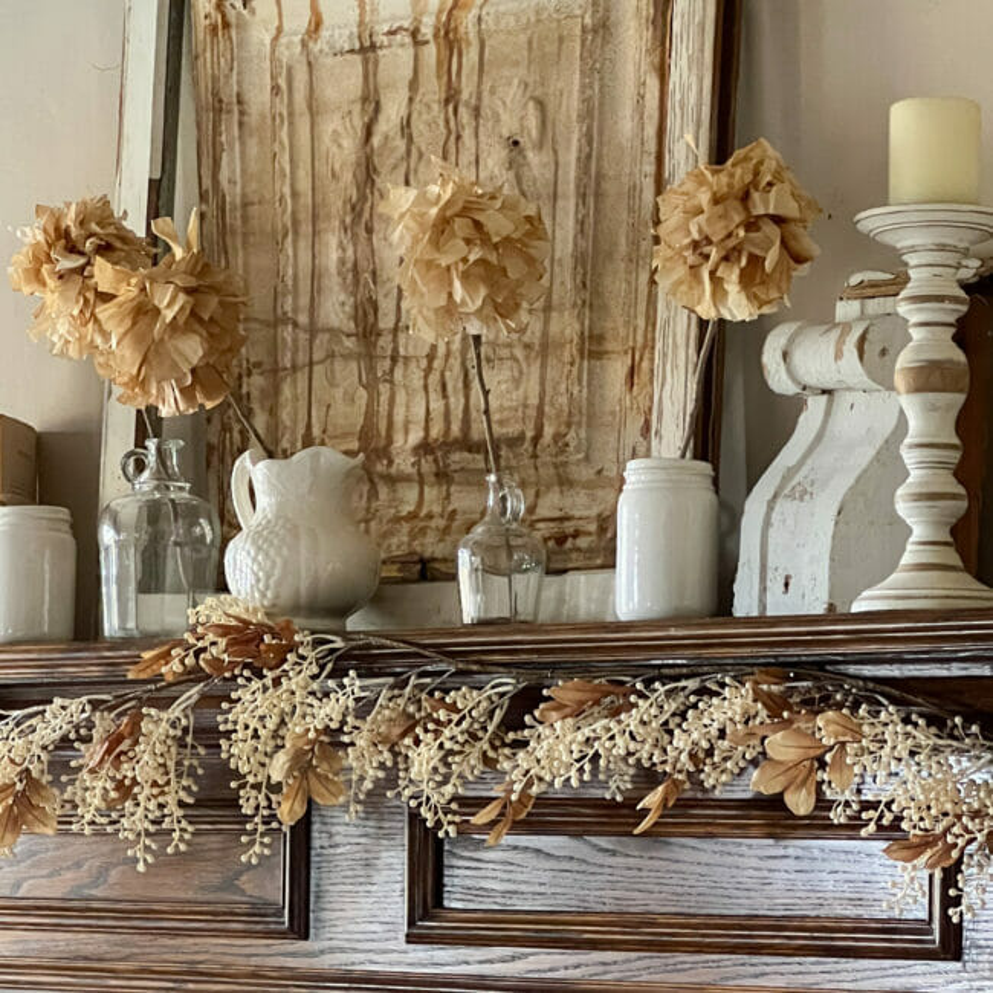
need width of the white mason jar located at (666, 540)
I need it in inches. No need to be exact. 3
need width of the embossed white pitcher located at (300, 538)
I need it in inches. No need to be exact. 5
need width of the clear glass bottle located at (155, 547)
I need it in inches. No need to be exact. 4
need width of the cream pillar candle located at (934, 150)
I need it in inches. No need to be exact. 3
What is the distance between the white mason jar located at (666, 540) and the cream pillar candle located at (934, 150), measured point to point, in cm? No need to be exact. 38
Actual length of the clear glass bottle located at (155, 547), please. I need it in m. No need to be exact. 0.18
